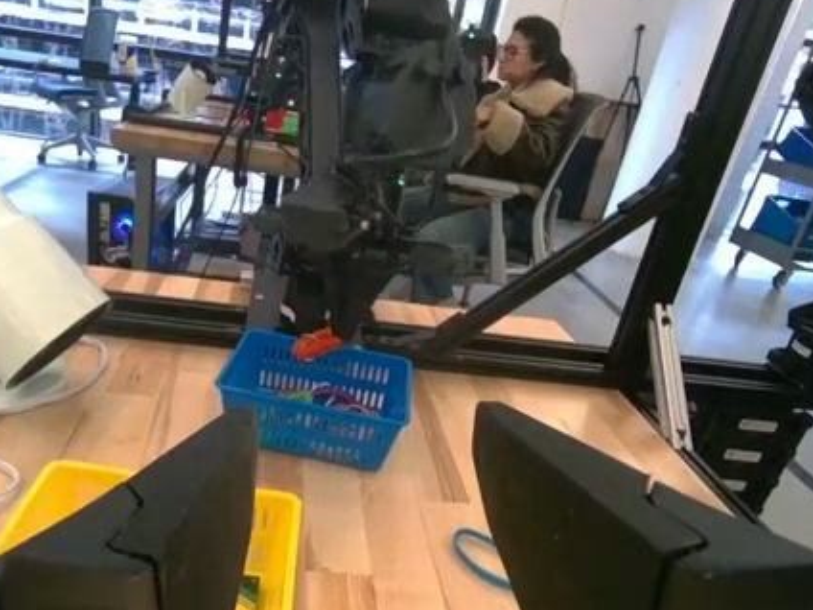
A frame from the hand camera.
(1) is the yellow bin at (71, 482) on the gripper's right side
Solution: Nope
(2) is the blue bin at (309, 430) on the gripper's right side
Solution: Nope
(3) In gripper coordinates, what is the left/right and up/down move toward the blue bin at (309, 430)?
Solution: Move 1.7 centimeters to the left and 19.1 centimeters down.
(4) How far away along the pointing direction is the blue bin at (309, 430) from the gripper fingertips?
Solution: The blue bin at (309, 430): 33.4 centimeters.
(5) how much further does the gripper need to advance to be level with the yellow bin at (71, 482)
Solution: Still 22.0 centimeters.
